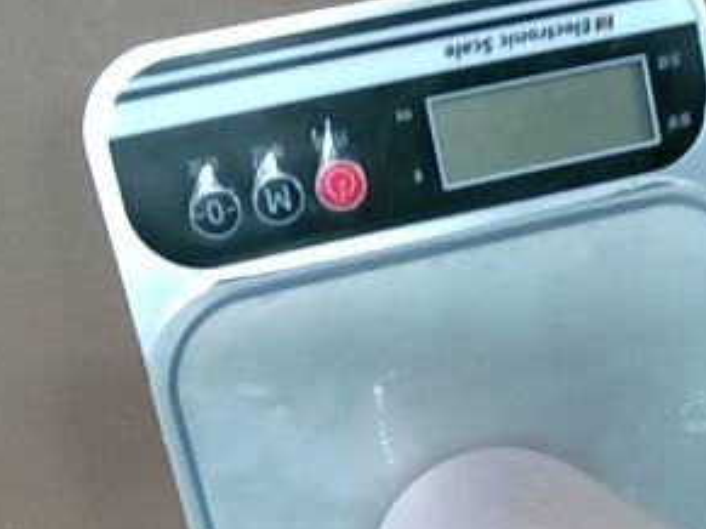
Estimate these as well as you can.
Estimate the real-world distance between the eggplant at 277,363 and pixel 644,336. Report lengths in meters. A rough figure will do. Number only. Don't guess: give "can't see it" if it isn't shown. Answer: can't see it
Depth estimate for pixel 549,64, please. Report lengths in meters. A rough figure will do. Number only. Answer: 0.22
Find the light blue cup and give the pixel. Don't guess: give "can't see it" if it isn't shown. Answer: can't see it
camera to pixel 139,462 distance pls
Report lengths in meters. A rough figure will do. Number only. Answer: 0.24
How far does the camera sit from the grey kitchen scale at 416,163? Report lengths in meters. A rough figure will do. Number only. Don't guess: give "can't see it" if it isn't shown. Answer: 0.22
